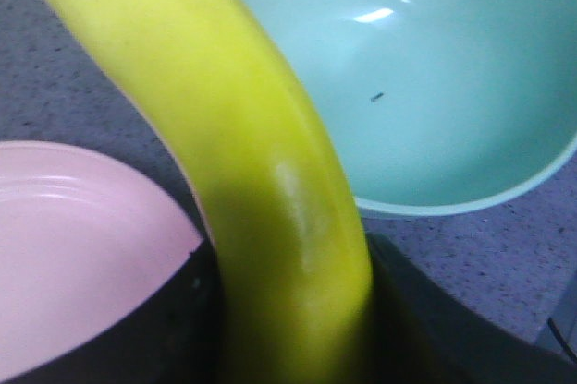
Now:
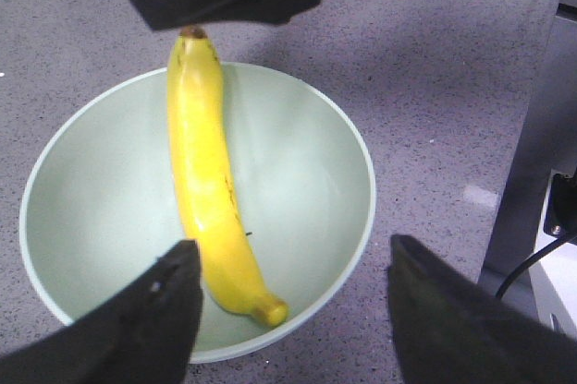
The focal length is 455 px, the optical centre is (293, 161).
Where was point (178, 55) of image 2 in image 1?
out of view
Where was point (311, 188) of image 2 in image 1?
[473, 67]
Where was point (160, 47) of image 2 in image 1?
out of view
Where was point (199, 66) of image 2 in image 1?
out of view
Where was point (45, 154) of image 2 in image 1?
out of view
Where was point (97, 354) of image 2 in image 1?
on the gripper
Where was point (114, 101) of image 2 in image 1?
out of view
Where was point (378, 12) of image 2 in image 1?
out of view
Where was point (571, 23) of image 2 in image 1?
out of view
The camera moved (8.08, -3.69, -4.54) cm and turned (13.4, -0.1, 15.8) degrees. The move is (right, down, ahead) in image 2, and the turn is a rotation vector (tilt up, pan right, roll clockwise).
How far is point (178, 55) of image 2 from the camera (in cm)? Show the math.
Match in image 1: out of view, so can't triangulate
Depth by eye: about 29.2 cm
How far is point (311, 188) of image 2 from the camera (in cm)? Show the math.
Match in image 1: (473, 67)
Lens distortion: small
Without the rotation = (473, 67) rotated by (-13.4, 0.1, -15.8) degrees = (451, 129)
Disparity in x = 451 - 311 = 140 px
Pixels from centre = 451 - 293 = 158 px
Depth = (focal length * move right - pixels from centre * move ahead) / disparity = (455 * 8.08 - 158 * (-4.54)) / 140 = (3676.4 - (-717.32)) / 140 = 4393.72 / 140 = 31.4 cm
